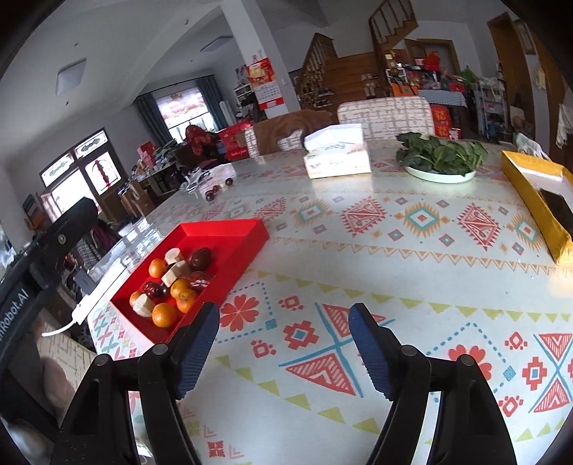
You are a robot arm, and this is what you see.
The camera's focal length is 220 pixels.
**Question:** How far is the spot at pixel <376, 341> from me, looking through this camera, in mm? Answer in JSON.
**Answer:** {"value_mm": 75}

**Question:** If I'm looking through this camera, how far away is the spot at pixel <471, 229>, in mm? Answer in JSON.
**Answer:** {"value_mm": 215}

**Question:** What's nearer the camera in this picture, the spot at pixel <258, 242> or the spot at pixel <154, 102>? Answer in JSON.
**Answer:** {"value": "spot at pixel <258, 242>"}

